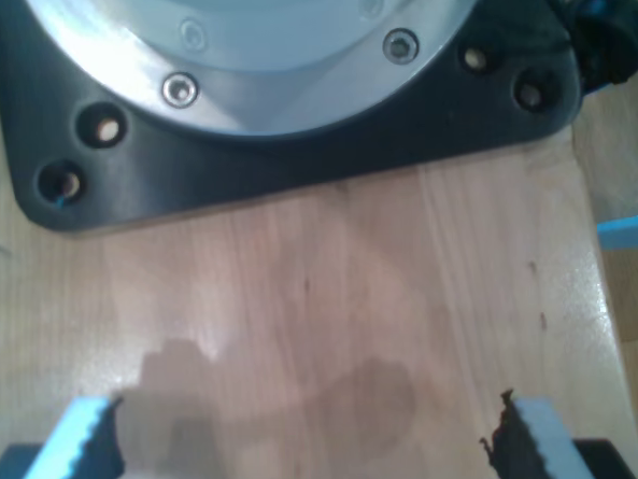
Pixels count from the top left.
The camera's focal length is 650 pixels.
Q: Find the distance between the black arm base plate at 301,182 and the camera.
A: 167 millimetres
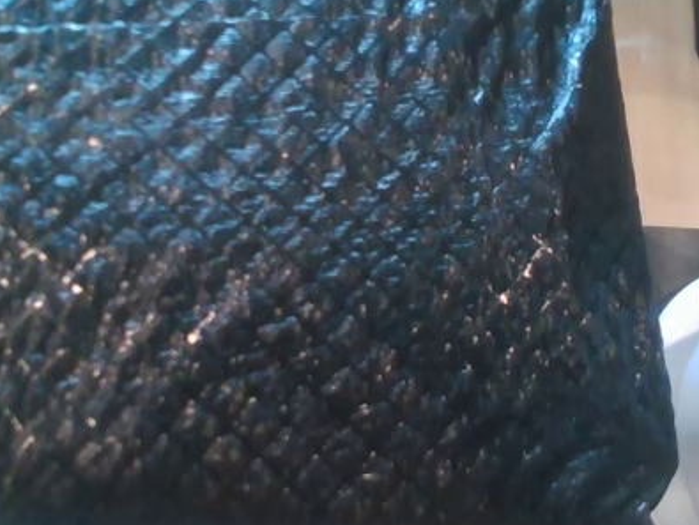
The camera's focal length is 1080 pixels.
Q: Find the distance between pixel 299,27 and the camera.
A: 253 millimetres
